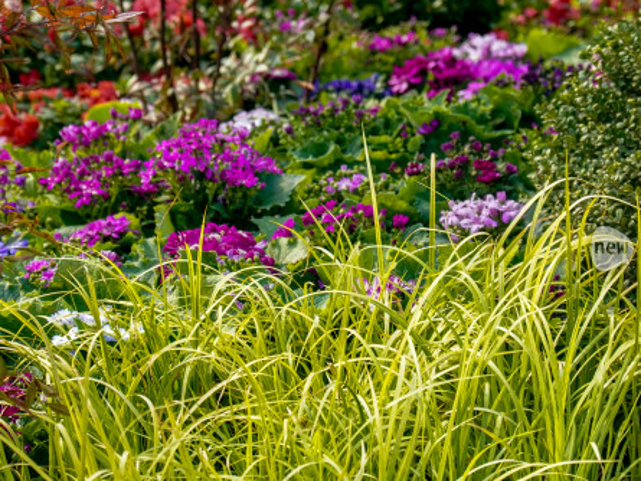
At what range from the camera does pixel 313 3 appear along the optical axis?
6093mm

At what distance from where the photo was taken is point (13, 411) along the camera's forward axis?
98.4 inches

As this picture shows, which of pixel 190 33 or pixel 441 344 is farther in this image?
pixel 190 33

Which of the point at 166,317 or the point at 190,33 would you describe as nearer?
the point at 166,317

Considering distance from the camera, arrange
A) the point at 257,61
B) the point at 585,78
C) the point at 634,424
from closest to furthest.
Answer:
the point at 634,424 < the point at 585,78 < the point at 257,61

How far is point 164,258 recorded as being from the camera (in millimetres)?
3082

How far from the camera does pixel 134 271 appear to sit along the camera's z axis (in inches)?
127

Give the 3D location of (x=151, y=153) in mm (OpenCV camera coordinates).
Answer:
(-648, -335, 3943)

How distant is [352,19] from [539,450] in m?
2.81

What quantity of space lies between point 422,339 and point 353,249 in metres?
0.33

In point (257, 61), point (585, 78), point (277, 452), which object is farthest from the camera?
point (257, 61)

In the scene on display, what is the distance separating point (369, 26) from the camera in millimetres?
6342

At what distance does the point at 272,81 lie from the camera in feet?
16.1

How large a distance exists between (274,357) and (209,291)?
2.15 ft

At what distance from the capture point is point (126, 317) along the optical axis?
270 centimetres

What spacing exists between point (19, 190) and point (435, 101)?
1.73m

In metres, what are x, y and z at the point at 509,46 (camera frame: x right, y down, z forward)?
(0.94, -0.97, 5.10)

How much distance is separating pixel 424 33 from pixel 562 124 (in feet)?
7.63

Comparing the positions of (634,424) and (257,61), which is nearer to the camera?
(634,424)

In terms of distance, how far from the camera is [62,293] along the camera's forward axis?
2.85 meters

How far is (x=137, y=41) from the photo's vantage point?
18.6 feet

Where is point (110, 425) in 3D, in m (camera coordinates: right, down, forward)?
(-0.47, 0.42, 2.31)

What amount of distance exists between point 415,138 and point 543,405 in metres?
1.75
